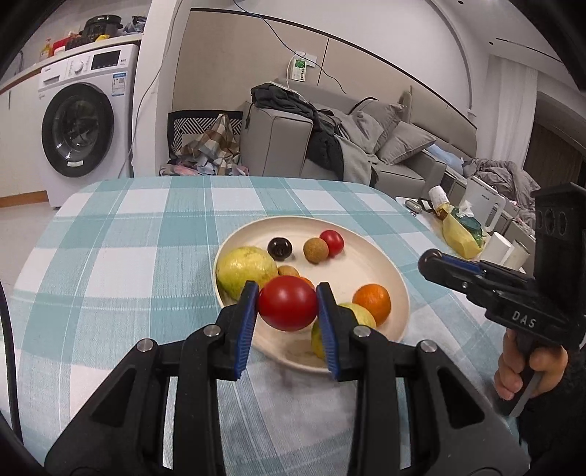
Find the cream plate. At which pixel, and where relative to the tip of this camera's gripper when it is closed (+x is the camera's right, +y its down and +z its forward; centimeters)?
(401, 293), offset (12.3, 3.3, 8.0)

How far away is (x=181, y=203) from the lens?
30.9cm

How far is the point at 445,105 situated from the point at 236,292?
277.6 cm

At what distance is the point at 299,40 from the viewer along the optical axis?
117.7cm

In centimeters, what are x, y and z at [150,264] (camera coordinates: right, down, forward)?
(-14.2, 3.7, 20.3)

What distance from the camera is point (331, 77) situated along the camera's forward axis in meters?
1.415

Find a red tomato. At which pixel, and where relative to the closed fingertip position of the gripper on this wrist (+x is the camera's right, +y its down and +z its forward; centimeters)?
[288, 308], offset (0.1, 0.2, -3.0)

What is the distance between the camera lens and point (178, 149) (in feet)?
4.508

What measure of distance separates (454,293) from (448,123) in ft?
8.540

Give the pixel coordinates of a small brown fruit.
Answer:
(289, 272)

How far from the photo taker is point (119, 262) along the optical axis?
19.1 cm

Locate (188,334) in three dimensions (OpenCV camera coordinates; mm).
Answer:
(-79, 84, 155)

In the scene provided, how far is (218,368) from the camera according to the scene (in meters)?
0.064

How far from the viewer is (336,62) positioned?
1345 mm

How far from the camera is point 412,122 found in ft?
5.496

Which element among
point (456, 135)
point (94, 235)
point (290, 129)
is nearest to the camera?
point (94, 235)

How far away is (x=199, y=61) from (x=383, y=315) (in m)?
1.633

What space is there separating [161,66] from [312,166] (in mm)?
881

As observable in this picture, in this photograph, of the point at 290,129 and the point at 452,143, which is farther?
the point at 452,143

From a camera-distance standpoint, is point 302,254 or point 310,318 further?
point 302,254

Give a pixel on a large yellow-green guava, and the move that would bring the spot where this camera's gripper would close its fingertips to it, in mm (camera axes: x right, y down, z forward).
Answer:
[246, 271], offset (-30, -3, 34)
